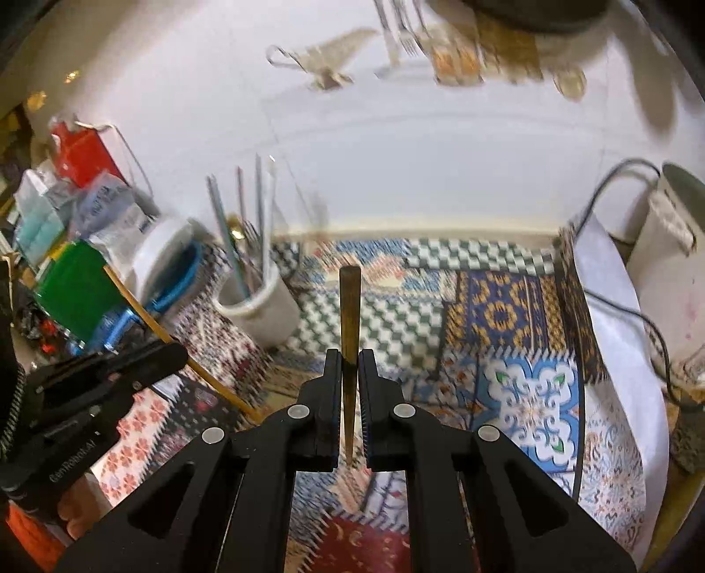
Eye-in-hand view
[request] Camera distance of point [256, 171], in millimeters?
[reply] About 358 mm.
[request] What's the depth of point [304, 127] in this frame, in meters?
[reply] Around 0.302 m.
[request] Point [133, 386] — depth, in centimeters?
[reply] Point [133, 386] sits about 10.2 cm away.
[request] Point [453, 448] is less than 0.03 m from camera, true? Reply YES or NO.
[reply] NO
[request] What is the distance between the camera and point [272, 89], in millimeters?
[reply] It's about 262 mm away.
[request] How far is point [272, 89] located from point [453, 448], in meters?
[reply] 0.377 m or so.
